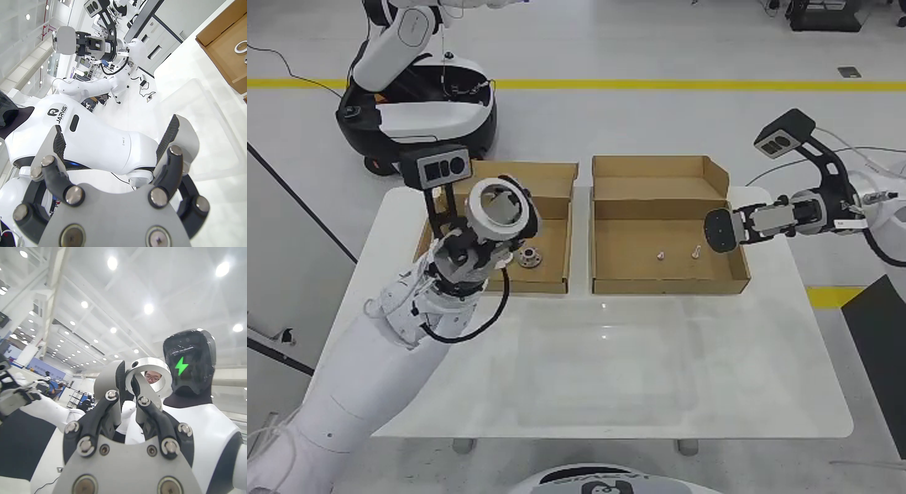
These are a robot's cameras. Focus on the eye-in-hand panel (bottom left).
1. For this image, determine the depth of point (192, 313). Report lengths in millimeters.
Roughly 3979 mm from the viewpoint.
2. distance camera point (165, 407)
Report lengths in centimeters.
About 32.9 cm from the camera.
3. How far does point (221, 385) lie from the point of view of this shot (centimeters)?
It's 526.3 cm away.
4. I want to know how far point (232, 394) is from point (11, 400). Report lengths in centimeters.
Straight line: 782.4 cm.
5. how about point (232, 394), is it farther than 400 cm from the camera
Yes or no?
yes
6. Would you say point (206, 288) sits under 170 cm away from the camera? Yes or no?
no
